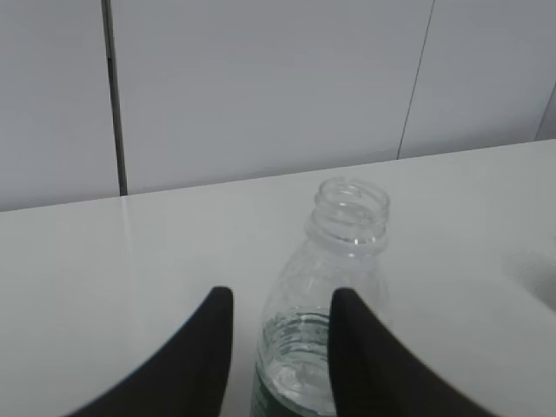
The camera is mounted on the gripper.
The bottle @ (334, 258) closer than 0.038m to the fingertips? No
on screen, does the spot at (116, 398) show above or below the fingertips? Below
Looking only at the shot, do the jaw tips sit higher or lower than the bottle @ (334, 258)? Lower
